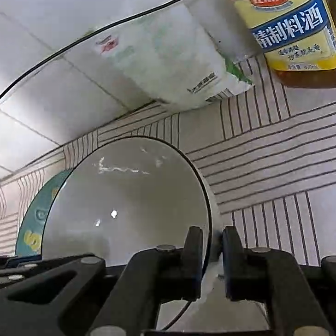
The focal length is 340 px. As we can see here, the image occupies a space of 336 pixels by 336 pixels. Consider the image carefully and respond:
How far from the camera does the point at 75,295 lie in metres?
0.072

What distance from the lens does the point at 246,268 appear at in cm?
9.7

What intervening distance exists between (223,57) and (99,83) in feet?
0.553

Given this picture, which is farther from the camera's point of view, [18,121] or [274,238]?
[18,121]

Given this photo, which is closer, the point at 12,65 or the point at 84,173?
the point at 84,173

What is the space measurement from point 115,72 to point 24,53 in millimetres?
116

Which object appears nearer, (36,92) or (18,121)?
(36,92)

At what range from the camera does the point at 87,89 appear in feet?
1.420

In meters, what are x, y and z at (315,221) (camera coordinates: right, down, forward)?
(0.121, 0.045, 0.264)

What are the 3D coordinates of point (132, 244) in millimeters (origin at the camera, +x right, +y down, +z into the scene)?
(-19, 40, 176)

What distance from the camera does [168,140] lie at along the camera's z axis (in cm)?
40.0

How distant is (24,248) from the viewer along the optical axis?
431 millimetres

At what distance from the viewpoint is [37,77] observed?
405mm

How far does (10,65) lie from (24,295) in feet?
1.258

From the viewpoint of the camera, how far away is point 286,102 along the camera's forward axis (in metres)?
0.324

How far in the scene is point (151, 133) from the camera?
16.64 inches

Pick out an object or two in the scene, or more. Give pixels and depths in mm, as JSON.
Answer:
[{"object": "white black-edged bowl", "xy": [131, 207], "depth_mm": 179}]

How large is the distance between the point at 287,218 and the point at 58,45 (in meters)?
0.305
